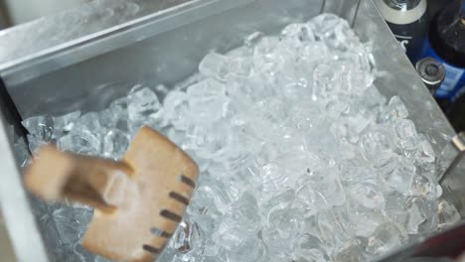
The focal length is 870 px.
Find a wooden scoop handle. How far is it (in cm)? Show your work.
Pixel: (78, 179)
Edge pixels: (27, 170), (133, 187)
Size in the image = √((133 − 27)² + (187 − 170)²) = 107 px
Physical size ≈ 6.3 cm
Distance from the camera = focal length × physical size ÷ size in the image = 870 × 6.3 ÷ 107 = 51.2 cm
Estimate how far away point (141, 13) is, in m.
0.654
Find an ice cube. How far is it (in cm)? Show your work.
Pixel: (207, 100)
Edge pixels: (202, 122), (212, 79)
Size in the image = √((212 − 202)² + (122 − 79)²) = 44 px
Physical size ≈ 3.5 cm
Distance from the camera = focal length × physical size ÷ size in the image = 870 × 3.5 ÷ 44 = 69.2 cm
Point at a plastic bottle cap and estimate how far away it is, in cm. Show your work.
Pixel: (431, 72)
Edge pixels: (422, 59), (438, 87)
Size in the image = √((438 − 422)² + (87 − 59)²) = 32 px
Physical size ≈ 2.6 cm
Distance from the camera = focal length × physical size ÷ size in the image = 870 × 2.6 ÷ 32 = 70.7 cm
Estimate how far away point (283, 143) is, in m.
0.673
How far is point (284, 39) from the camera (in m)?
0.718
